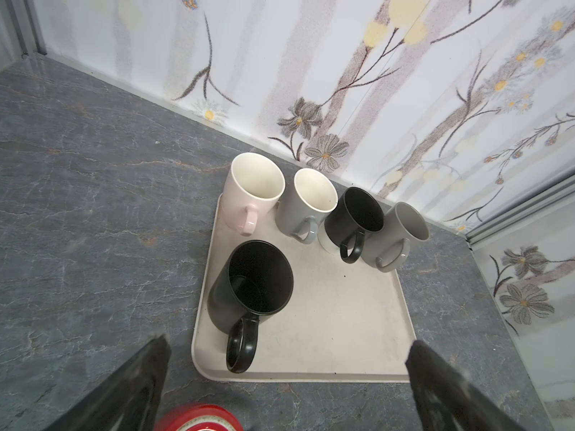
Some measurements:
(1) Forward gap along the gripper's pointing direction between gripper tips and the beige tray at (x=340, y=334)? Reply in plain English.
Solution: Roughly 0.189 meters.
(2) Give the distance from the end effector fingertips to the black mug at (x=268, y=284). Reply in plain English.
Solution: Around 0.221 meters, I'd say.
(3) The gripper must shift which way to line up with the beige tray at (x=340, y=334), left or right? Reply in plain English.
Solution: Easy: right.
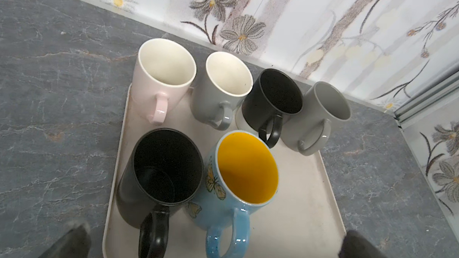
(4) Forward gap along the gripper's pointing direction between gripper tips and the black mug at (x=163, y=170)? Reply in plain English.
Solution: Roughly 0.201 meters.
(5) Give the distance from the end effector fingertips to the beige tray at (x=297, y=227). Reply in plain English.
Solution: Around 0.358 meters, I'd say.
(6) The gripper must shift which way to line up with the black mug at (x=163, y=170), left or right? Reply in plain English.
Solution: Easy: left.
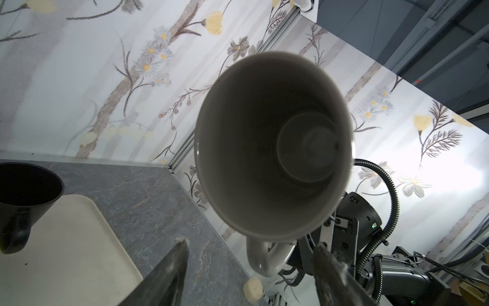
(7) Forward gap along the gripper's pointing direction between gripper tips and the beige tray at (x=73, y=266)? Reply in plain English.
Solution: Roughly 0.124 meters.
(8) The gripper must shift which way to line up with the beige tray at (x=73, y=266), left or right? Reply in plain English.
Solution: Easy: left.
